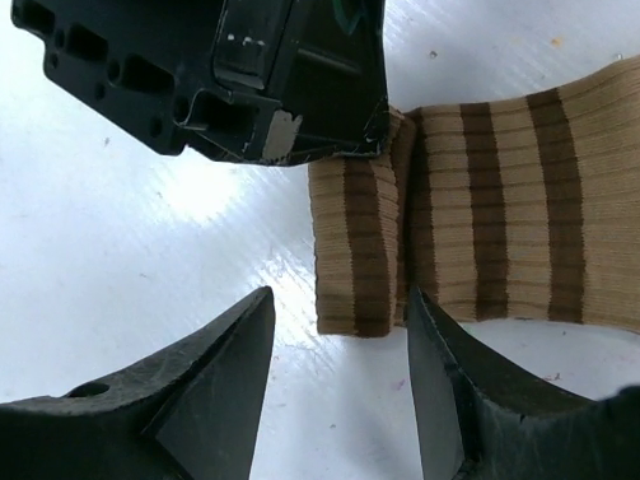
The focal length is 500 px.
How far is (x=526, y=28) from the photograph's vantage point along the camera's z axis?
174 mm

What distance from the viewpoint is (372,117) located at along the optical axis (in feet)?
0.505

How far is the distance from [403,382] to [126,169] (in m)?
0.144

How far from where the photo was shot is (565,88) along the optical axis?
160 mm

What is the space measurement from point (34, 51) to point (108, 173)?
7.3cm

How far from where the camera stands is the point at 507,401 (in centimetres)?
6.9

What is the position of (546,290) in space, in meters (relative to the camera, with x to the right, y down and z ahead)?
(0.075, 0.017, 0.160)

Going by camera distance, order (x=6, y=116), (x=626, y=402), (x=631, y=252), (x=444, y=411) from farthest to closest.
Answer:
1. (x=6, y=116)
2. (x=631, y=252)
3. (x=444, y=411)
4. (x=626, y=402)

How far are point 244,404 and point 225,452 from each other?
1.6cm

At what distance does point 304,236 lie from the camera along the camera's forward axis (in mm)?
193

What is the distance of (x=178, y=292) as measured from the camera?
0.207m

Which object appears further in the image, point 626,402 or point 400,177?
point 400,177

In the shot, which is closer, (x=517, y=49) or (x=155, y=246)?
(x=517, y=49)

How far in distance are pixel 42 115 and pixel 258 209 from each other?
0.116 metres

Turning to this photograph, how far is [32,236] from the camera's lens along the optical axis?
23.0cm

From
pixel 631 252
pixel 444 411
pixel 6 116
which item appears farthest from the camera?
pixel 6 116

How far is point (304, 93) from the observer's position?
0.121m

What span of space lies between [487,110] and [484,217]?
0.038 metres

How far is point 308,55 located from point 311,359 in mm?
113

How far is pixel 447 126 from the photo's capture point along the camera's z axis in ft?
0.567

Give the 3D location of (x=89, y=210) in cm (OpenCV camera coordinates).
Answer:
(-9.9, -1.3, 22.2)

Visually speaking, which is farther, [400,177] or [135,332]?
[135,332]

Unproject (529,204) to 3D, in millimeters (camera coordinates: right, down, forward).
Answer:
(71, -12, 163)
